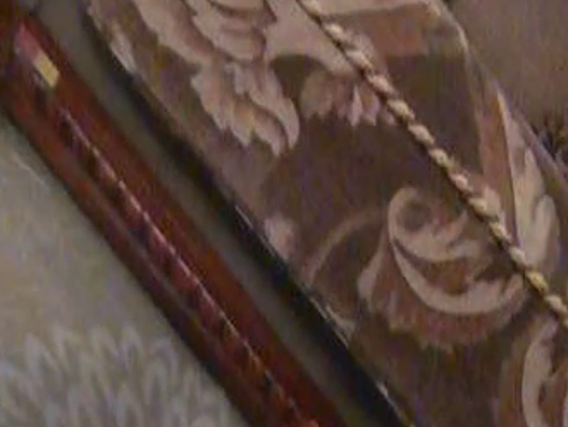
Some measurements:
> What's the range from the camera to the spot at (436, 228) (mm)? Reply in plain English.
It's about 500 mm away.
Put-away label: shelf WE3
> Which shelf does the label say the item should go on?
Shelf WE3
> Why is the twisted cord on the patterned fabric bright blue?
The twisted cord isn't blue; it's a golden beige colour.
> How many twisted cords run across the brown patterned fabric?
Just one
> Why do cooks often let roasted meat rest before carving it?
Resting helps the meat hold on to its juices when it is cut.
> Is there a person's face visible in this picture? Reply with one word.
No
